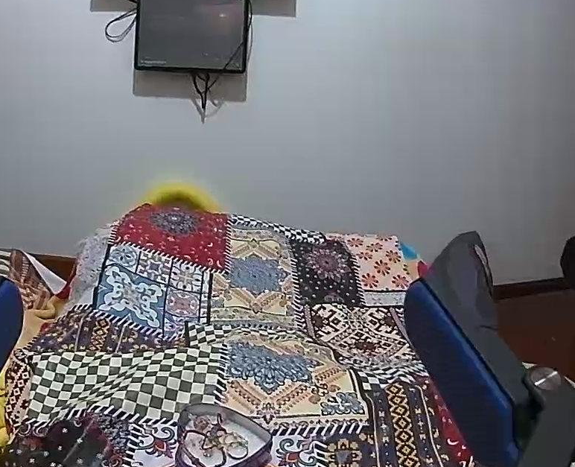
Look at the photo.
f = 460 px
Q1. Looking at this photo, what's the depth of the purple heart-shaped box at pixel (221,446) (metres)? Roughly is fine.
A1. about 0.43m

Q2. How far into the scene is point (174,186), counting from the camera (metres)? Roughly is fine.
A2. about 1.68m

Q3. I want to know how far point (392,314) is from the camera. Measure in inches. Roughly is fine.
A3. about 36in

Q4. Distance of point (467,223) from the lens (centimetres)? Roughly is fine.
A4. about 193cm

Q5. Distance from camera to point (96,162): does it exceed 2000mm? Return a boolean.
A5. false

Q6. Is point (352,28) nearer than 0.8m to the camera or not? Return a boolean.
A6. false

